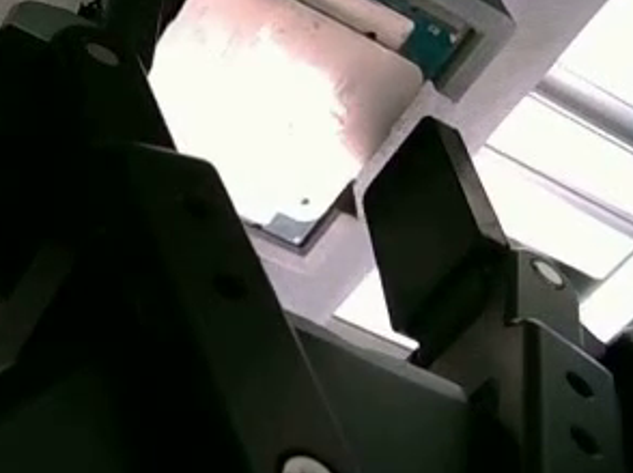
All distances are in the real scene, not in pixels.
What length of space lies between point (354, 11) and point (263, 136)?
0.027 m

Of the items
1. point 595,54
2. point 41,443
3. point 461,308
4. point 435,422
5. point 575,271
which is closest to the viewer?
point 41,443

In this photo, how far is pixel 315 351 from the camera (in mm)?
92

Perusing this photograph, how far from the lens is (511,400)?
0.099 meters

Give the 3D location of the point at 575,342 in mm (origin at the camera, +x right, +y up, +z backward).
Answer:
(32, -13, -114)

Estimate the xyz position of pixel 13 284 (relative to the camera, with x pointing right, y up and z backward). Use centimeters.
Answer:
(-3.8, -0.6, -10.5)

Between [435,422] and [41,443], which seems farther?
[435,422]

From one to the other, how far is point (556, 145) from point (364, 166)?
0.045 metres

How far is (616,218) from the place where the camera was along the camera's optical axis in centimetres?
19.7

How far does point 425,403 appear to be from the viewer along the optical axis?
9.6 cm

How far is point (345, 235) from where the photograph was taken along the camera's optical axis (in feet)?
0.590

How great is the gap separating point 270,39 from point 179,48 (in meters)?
0.015

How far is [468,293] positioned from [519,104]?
5.8 cm

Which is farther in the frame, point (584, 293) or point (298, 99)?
point (584, 293)

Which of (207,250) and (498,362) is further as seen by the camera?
(498,362)

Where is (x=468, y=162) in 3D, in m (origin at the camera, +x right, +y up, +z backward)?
(0.026, 0.013, -0.149)

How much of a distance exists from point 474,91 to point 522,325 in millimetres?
66

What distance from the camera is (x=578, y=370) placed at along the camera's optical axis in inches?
4.13

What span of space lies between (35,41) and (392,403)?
67mm

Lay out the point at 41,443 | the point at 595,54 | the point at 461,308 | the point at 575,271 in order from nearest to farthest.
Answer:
the point at 41,443 → the point at 461,308 → the point at 595,54 → the point at 575,271

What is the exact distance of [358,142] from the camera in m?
0.151

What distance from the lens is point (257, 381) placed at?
0.074 m

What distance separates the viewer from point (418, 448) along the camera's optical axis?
89mm
